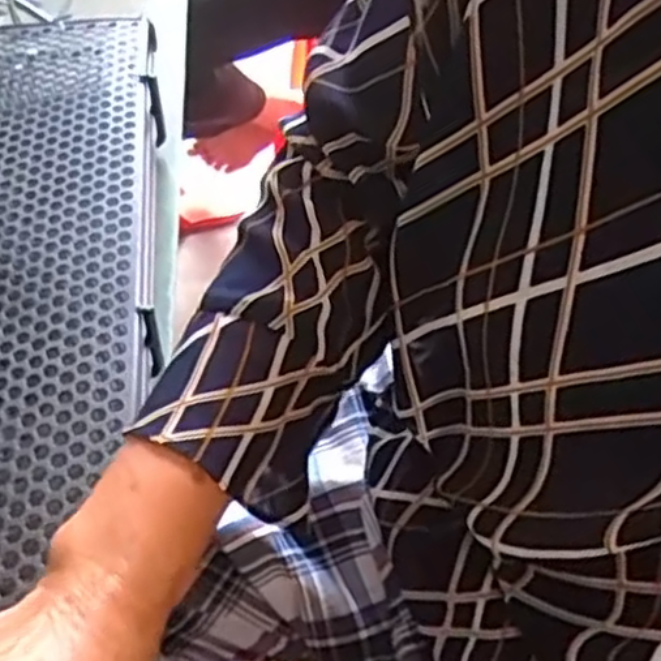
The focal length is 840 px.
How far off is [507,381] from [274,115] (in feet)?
3.42

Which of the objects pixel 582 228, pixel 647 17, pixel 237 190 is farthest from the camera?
pixel 237 190

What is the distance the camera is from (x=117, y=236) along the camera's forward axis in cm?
48.9

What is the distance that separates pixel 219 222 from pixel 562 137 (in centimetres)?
119.2

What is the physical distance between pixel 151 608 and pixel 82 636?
0.03 meters

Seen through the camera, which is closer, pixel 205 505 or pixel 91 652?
pixel 91 652

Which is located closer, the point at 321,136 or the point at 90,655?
the point at 90,655

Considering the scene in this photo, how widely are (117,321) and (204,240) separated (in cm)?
96.7

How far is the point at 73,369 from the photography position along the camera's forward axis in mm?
427

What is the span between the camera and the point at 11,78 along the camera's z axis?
57.7 centimetres

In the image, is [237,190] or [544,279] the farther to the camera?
[237,190]

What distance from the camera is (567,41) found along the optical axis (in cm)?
25.6

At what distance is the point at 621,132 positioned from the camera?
0.25 meters

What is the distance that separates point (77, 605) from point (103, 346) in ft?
0.56

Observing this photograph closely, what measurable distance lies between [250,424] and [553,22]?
0.18 meters

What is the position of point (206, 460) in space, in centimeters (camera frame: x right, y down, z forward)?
(-4.8, 5.0, 32.7)

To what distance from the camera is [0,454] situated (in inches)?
15.67

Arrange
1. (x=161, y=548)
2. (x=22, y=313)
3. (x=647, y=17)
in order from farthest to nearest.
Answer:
1. (x=22, y=313)
2. (x=161, y=548)
3. (x=647, y=17)

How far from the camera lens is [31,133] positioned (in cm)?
54.2

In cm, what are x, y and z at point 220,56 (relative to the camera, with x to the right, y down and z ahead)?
(-13.1, -32.9, 98.0)

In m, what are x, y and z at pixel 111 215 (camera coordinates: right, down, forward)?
(-0.134, -0.070, 0.499)

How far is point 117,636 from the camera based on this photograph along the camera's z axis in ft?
0.95

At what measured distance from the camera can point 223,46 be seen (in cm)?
96.7
